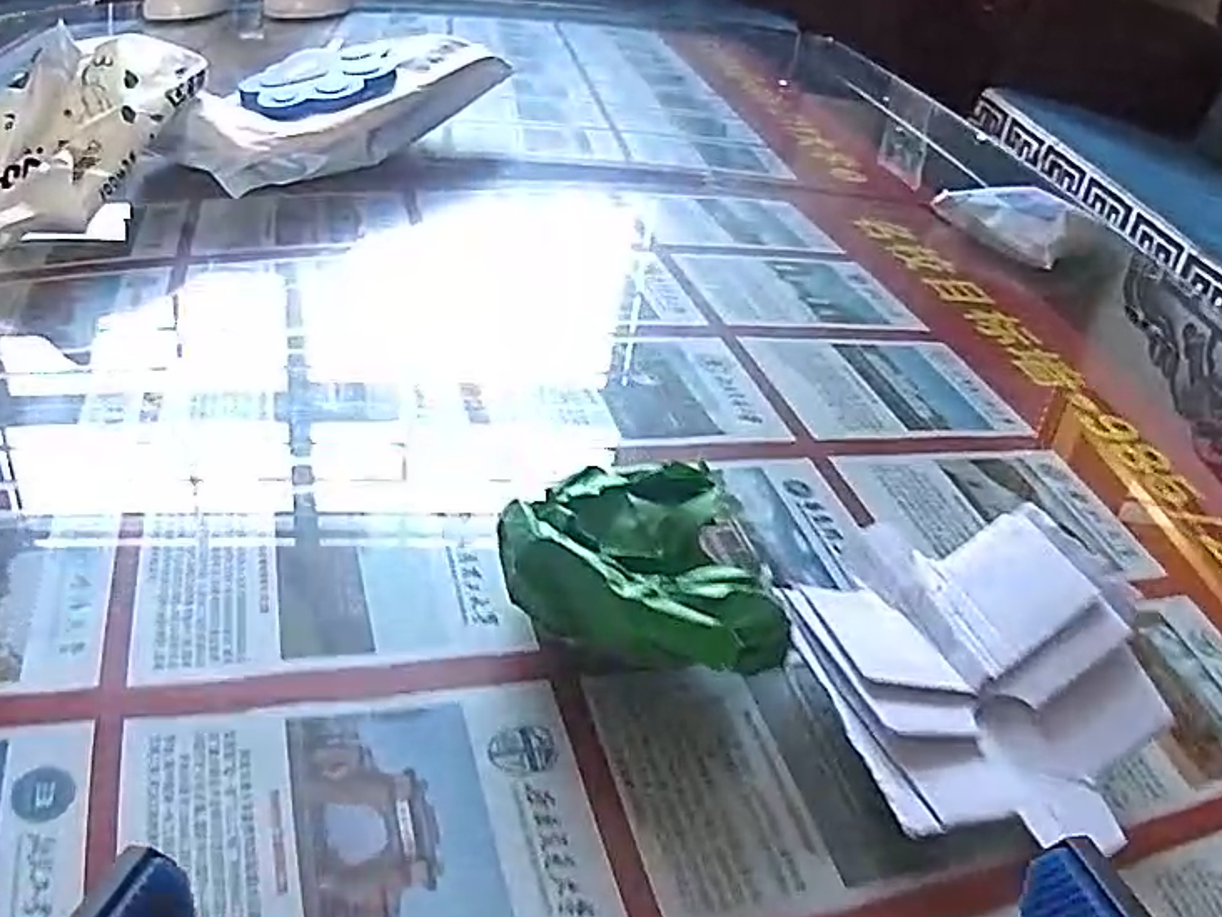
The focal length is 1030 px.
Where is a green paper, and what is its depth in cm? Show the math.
Position in the image: (608, 570)
Edges: (503, 567), (735, 567)
Span in the image = 735 - 503 = 232 px
Real span ≈ 5.2 cm
Distance from the camera = focal length · real span / span in the image = 1030 · 5.2 / 232 = 23.1 cm
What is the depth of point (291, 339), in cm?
34.5
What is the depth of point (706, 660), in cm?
20.8
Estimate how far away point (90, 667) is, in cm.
21.6
